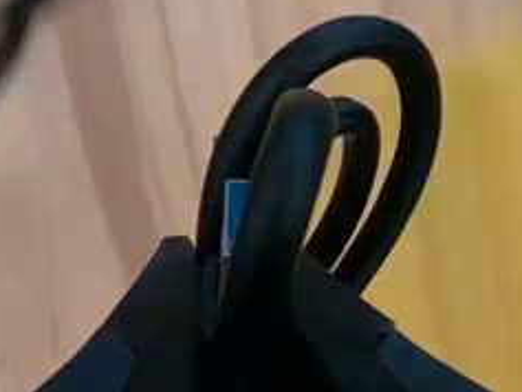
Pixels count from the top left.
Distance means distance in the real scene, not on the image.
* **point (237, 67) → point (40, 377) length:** 0.181 m
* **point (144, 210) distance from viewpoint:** 0.334 m
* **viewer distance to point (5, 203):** 0.334 m
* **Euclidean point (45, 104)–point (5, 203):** 0.053 m
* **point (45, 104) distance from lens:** 0.325 m
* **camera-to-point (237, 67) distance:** 0.321 m
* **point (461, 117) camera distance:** 0.321 m
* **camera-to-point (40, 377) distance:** 0.351 m
